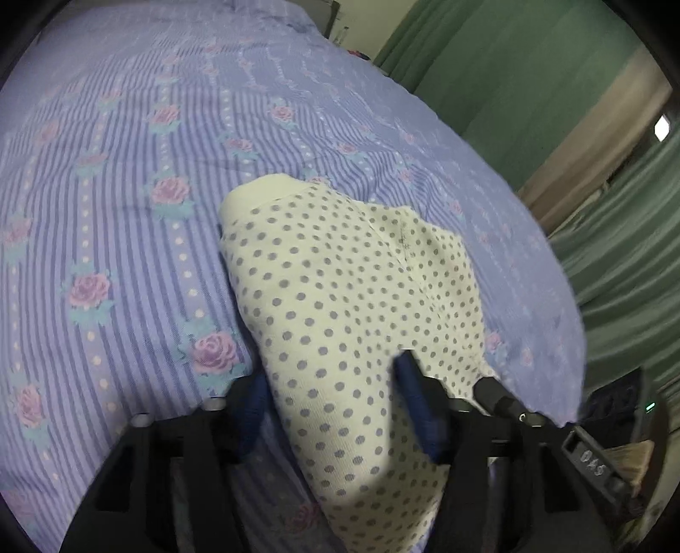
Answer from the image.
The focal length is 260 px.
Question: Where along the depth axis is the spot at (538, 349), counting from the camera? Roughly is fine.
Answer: About 10 inches

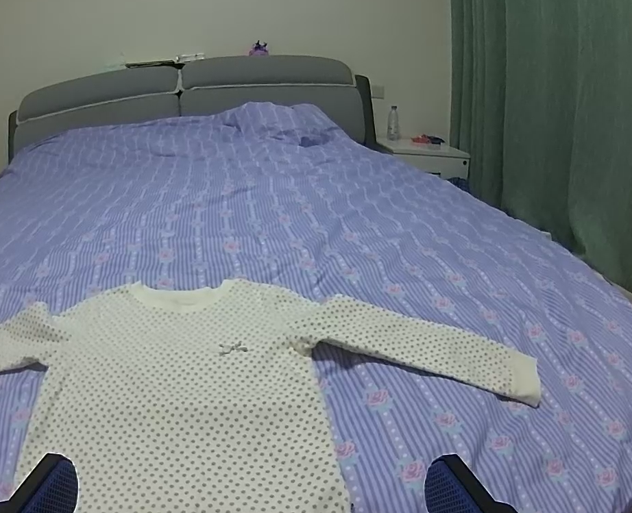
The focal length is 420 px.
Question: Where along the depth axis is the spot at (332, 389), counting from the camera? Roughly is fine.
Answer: About 16 inches

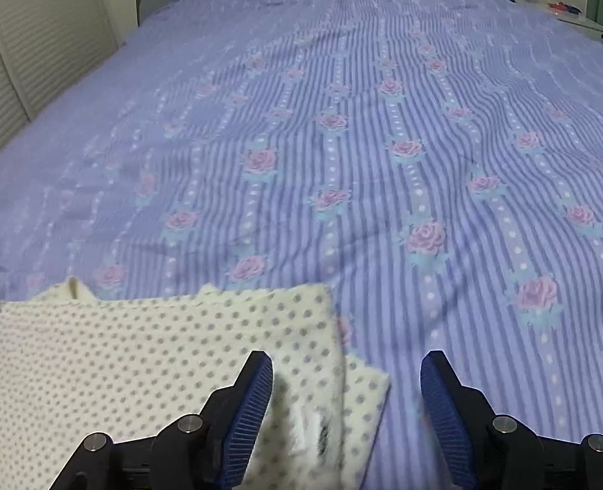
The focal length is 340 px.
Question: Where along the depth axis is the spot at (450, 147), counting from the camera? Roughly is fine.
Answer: About 8 inches

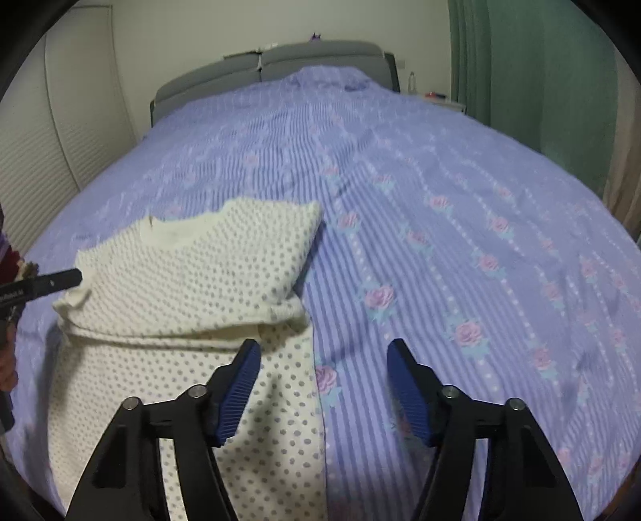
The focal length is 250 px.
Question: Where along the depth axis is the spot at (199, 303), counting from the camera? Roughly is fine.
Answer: About 6 inches

